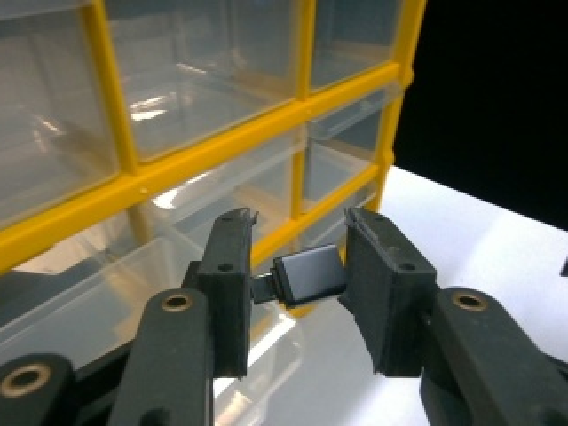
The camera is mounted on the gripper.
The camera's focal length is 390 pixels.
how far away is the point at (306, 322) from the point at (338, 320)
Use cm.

3.1 cm

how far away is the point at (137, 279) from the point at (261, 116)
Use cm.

11.8 cm

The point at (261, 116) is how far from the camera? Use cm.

22.7 cm

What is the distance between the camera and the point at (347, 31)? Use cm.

25.8 cm

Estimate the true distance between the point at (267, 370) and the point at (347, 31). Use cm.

22.2 cm

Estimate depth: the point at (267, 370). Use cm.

12.5 cm

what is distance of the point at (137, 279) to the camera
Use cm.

16.1 cm

